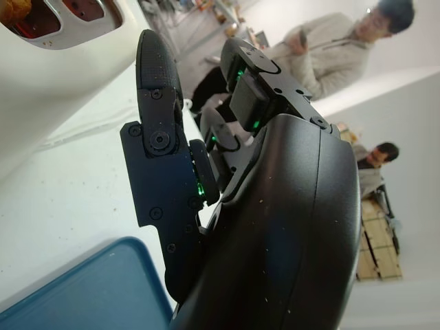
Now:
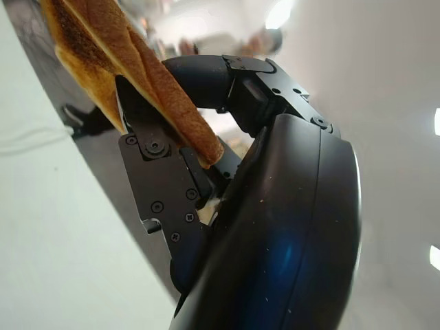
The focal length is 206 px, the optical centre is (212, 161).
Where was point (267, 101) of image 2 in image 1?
on the gripper
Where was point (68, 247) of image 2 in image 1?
hidden
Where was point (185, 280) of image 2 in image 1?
on the gripper
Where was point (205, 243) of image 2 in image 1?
on the gripper
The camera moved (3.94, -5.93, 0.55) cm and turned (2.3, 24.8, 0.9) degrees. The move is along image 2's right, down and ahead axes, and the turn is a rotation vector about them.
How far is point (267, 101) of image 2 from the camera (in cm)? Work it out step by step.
Match in image 1: it moves with the camera, so can't triangulate
Depth by eye ≈ 9.5 cm
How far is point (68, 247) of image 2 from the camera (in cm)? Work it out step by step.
Match in image 1: hidden, so can't triangulate
Depth by eye ≈ 36.1 cm
